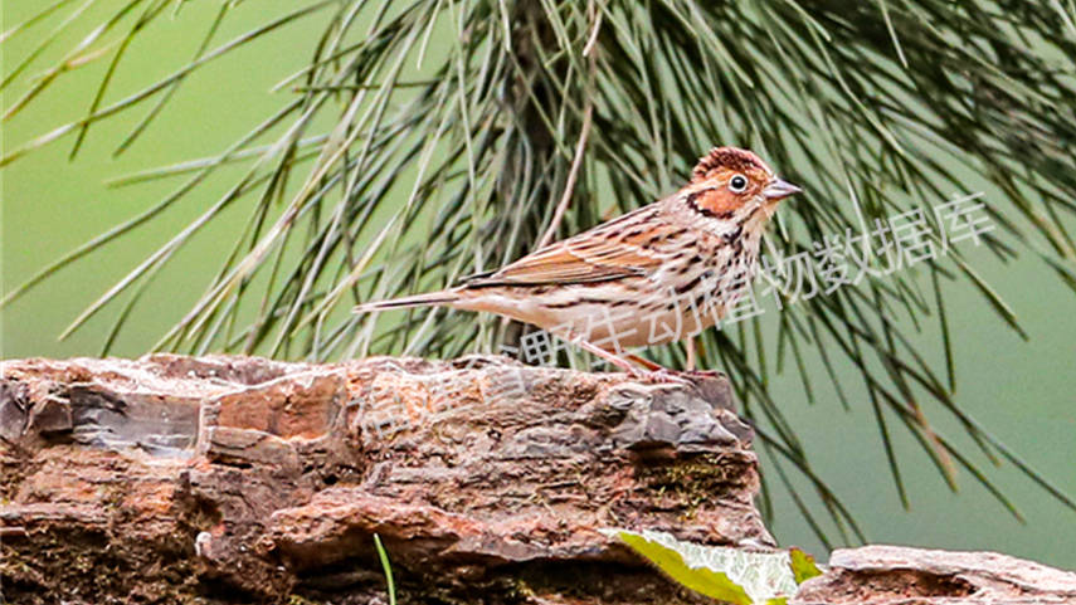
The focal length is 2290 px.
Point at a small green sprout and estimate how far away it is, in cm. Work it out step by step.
Pixel: (728, 572)
Opposite edges: (608, 531), (795, 591)
Size in the image = sqrt((795 - 608)^2 + (591 - 531)^2) = 196 px
True size ≈ 4.6 cm
Depth = focal length * true size / size in the image = 2290 * 4.6 / 196 = 53.7 cm
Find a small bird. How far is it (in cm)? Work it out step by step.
Pixel: (636, 267)
Opposite edges: (359, 312), (799, 189)
Size in the image = sqrt((799 - 359)^2 + (312 - 189)^2) = 457 px
True size ≈ 13.6 cm
Depth = focal length * true size / size in the image = 2290 * 13.6 / 457 = 68.1 cm
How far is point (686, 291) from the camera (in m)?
0.684
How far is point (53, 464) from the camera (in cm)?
55.5
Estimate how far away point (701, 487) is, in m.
0.564
